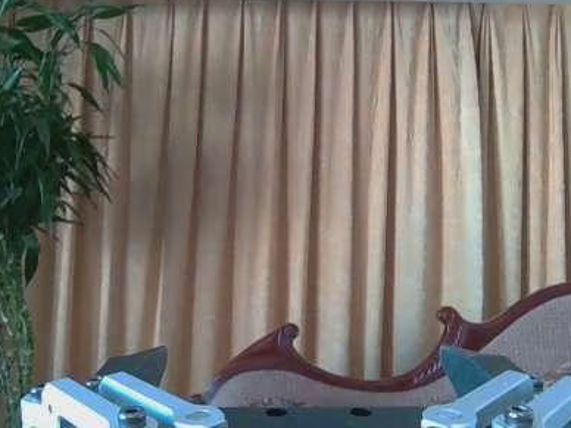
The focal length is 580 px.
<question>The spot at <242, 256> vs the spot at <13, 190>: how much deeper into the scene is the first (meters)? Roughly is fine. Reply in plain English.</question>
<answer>Depth difference is 0.8 m.</answer>
